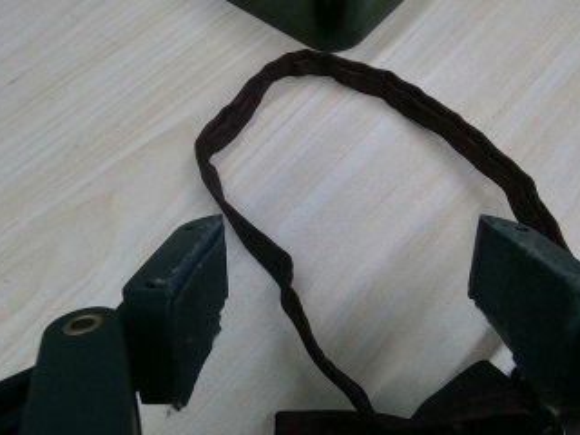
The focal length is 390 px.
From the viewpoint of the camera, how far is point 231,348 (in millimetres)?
138

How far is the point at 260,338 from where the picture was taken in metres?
0.138

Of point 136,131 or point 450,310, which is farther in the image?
point 136,131

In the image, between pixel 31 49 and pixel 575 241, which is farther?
pixel 31 49

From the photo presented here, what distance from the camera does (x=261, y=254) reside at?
0.149 metres

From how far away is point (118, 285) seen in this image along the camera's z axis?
152 millimetres

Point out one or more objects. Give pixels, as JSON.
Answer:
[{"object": "bow", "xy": [475, 403]}]

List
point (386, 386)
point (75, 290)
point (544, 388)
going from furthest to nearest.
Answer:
1. point (75, 290)
2. point (386, 386)
3. point (544, 388)

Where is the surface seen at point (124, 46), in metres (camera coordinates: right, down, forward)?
(-0.084, -0.087, 0.205)

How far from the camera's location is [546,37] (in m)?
0.180

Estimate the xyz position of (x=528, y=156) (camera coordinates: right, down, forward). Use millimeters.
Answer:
(99, -25, 156)

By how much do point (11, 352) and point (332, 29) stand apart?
0.182 meters

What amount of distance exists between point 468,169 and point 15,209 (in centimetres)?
18.9

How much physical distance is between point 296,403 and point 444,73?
15.4 cm

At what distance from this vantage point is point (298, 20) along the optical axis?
0.601 feet

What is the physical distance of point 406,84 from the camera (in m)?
0.171

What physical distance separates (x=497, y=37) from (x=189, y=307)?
0.626 feet

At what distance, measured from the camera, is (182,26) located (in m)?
0.207
